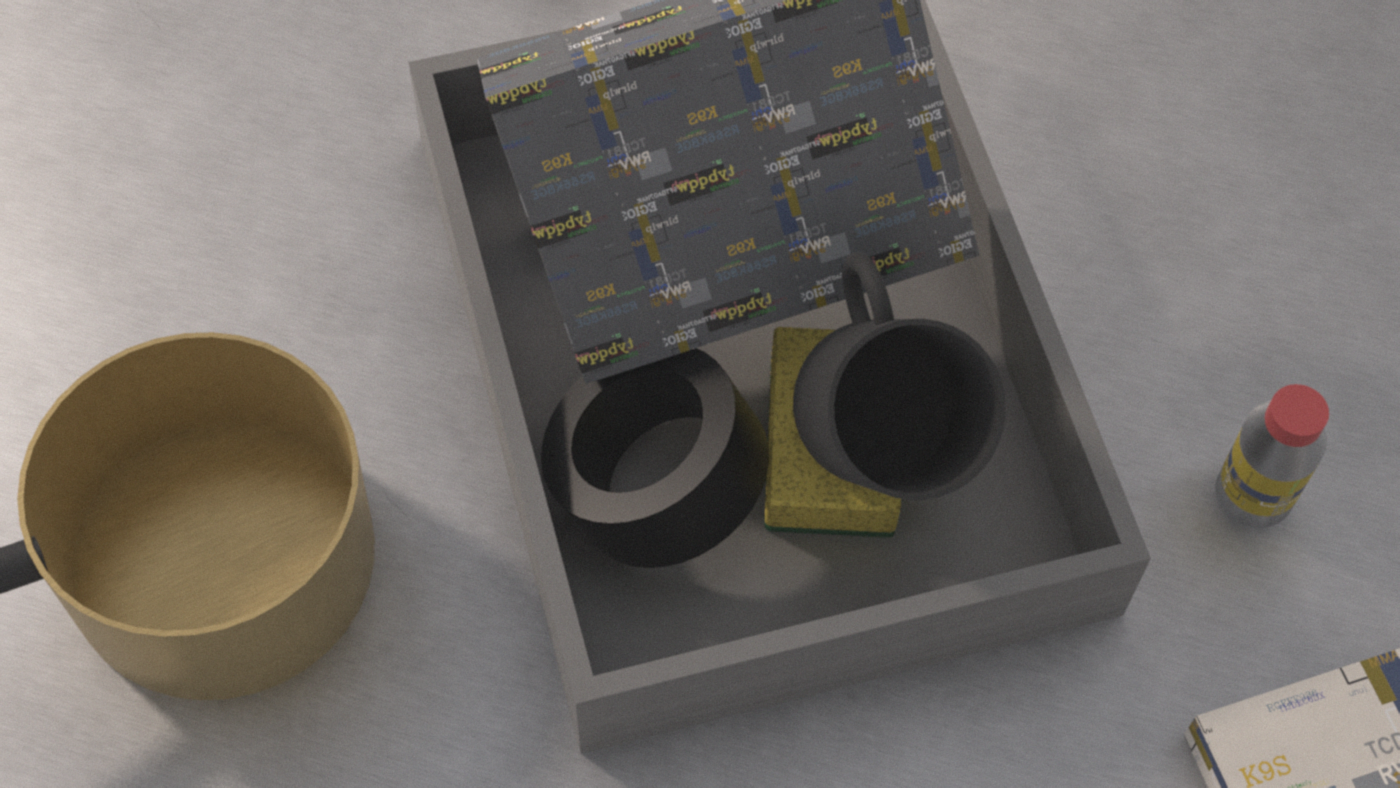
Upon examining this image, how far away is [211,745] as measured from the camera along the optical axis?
3.724 feet

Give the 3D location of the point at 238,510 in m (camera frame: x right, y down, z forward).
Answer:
(-0.251, 0.063, 1.194)

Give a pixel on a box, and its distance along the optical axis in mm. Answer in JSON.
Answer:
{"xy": [725, 165], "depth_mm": 1113}

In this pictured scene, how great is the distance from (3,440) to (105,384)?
110mm

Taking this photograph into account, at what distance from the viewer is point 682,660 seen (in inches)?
42.59

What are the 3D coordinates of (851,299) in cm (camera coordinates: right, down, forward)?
(7.8, -4.9, 113.6)

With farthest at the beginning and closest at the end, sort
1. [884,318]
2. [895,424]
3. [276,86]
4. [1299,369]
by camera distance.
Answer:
1. [276,86]
2. [1299,369]
3. [895,424]
4. [884,318]

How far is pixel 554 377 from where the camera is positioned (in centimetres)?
123.8

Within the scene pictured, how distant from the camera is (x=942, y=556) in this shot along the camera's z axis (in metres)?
1.19

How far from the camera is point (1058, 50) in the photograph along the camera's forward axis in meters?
1.36

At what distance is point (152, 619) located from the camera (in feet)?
3.82

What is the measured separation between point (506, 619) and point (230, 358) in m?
0.20

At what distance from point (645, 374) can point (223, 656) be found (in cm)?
26.4

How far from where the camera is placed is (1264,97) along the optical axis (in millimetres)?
1342

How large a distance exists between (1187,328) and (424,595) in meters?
0.46

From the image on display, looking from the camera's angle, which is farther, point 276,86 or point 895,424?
point 276,86

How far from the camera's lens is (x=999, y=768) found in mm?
1136

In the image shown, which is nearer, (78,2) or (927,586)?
(927,586)
